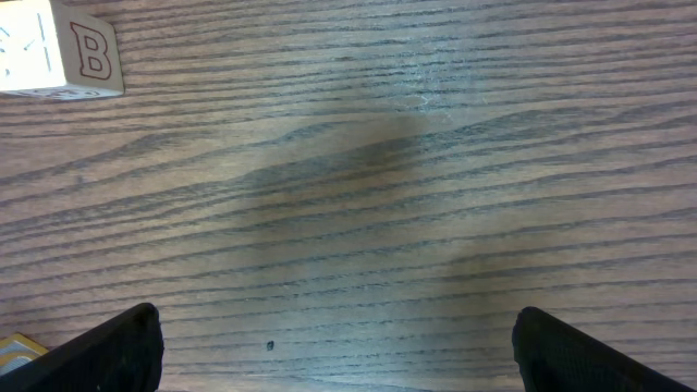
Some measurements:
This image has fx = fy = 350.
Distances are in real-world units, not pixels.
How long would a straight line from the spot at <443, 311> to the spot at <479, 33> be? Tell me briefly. Looks like 12 centimeters.
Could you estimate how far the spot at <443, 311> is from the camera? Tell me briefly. Roughly 16 centimeters from the viewpoint.
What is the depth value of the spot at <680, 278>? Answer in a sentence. It's about 15 centimeters away.
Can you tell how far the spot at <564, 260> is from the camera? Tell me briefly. Looks like 15 centimeters.
